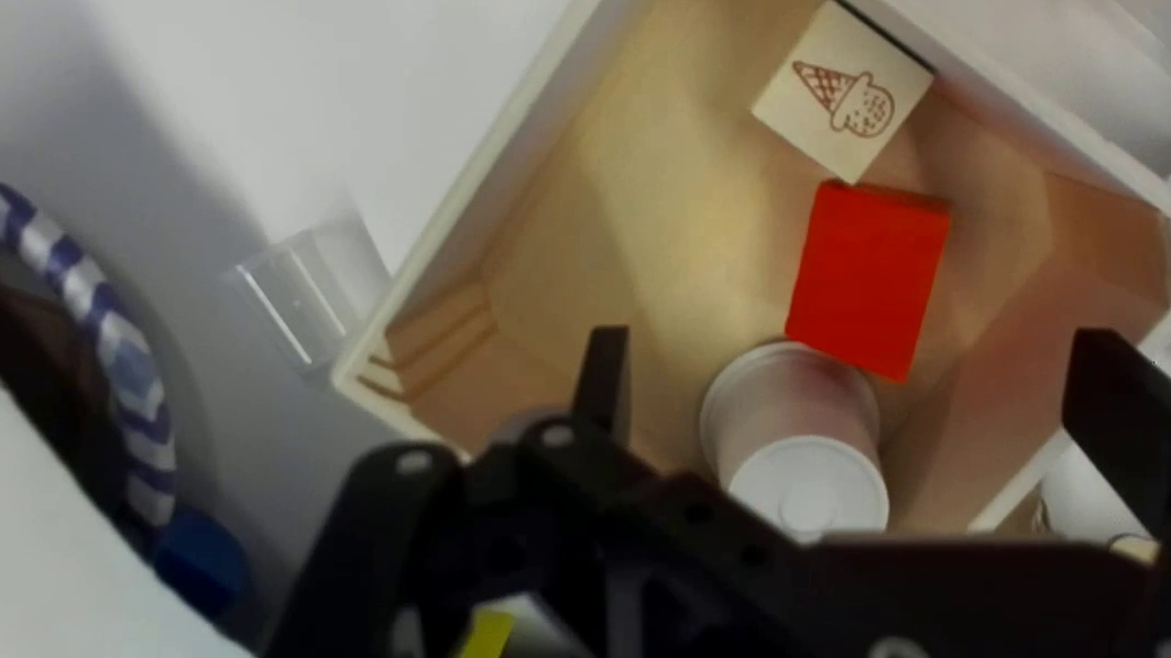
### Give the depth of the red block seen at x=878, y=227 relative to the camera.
193 millimetres

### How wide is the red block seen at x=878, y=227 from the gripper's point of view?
31 millimetres

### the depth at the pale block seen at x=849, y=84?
182 millimetres

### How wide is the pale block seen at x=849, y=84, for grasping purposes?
30 millimetres

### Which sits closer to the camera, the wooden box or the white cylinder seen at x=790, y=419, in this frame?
The white cylinder

